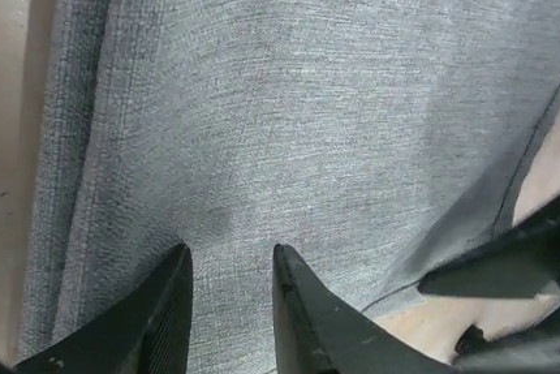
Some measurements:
1. Must the jaws be moved left so they line up with the cloth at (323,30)?
No
